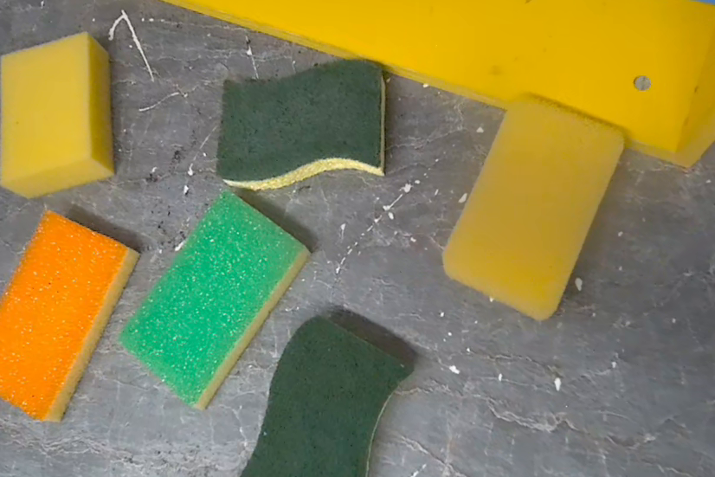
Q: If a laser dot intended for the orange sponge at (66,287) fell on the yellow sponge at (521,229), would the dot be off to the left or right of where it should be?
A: right
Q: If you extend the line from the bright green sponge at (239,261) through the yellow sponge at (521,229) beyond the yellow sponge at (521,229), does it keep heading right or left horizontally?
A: right
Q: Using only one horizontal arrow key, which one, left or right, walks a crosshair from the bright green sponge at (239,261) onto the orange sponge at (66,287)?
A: left
